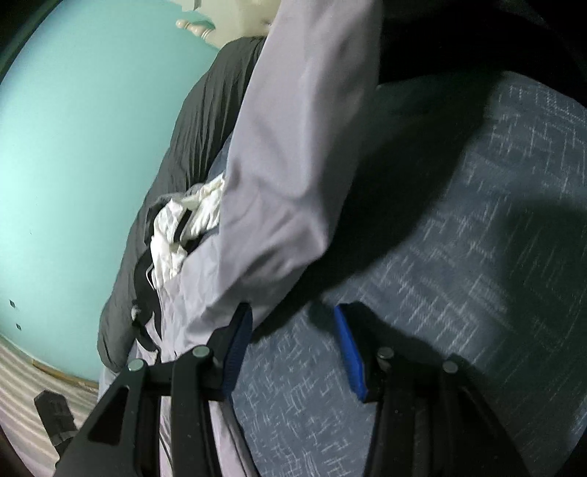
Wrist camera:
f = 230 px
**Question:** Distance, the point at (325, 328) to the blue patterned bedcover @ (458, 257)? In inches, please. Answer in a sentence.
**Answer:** Measured point to point, the point at (325, 328) and the blue patterned bedcover @ (458, 257) are 3.3 inches apart.

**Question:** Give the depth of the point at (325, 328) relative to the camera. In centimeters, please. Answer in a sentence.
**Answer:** The point at (325, 328) lies at roughly 12.9 centimeters from the camera.

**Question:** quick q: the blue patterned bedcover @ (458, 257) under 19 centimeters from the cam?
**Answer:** Yep.

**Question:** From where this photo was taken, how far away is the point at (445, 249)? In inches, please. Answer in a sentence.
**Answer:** The depth of the point at (445, 249) is 3.5 inches.

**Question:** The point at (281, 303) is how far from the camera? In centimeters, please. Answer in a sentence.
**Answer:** The point at (281, 303) sits 16.8 centimeters from the camera.

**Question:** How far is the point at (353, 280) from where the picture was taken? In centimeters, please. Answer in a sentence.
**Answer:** Relative to the camera, the point at (353, 280) sits at a depth of 12.5 centimeters.

